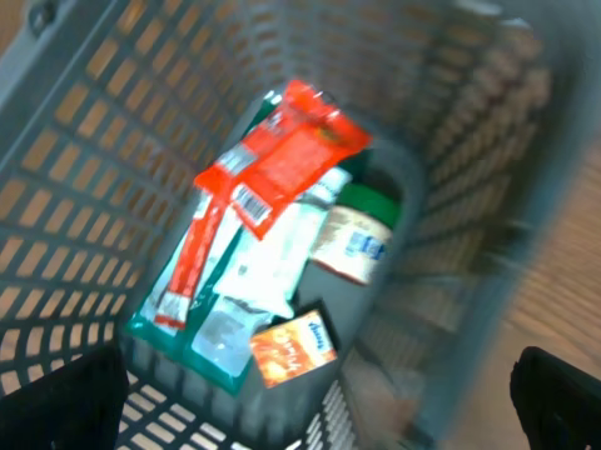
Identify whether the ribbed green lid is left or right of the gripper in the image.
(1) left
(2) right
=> 2
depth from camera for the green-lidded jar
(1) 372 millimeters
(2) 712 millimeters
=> 1
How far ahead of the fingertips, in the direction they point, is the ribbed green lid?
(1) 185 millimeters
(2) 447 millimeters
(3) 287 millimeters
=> 3
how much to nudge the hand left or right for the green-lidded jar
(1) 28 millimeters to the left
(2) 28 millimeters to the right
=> 2
